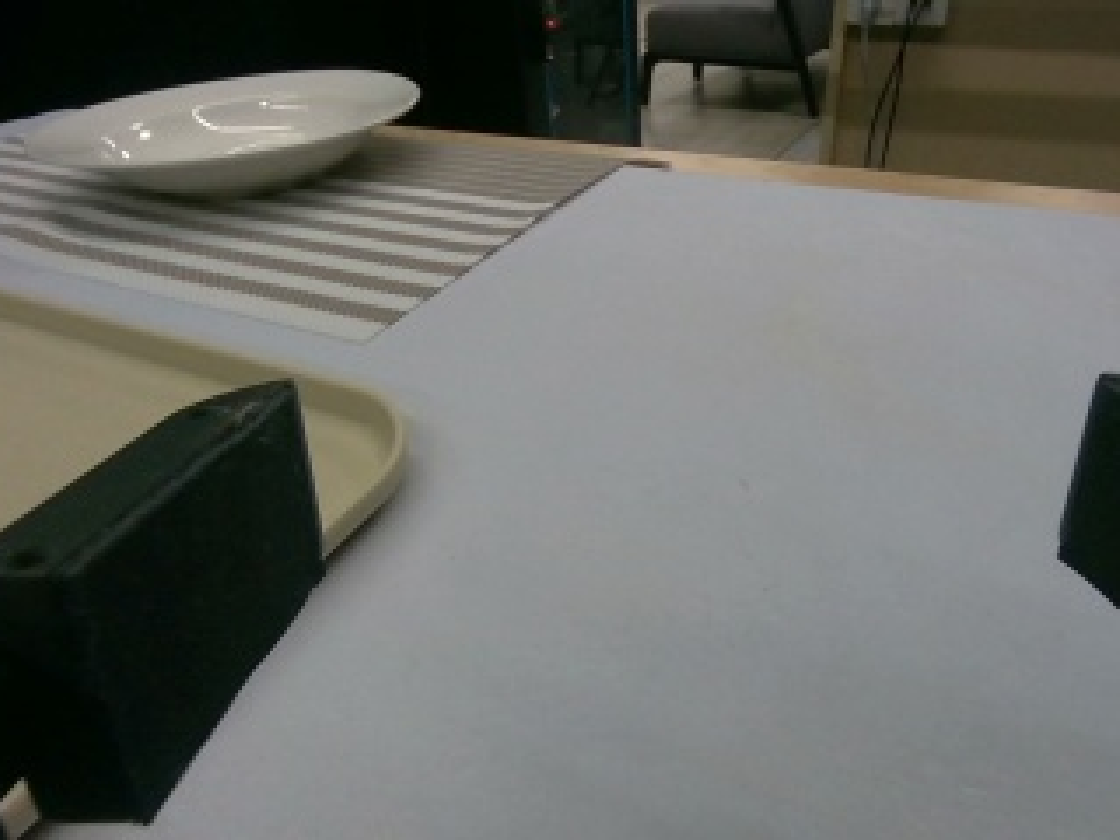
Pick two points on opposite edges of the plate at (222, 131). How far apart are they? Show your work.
True size ≈ 18.2 cm
Opposite edges: (46, 164), (403, 113)
Apparent size = √((403 - 46)² + (164 - 113)²) = 361 px
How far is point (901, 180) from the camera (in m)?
0.456
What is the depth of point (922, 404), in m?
0.236
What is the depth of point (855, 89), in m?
1.393
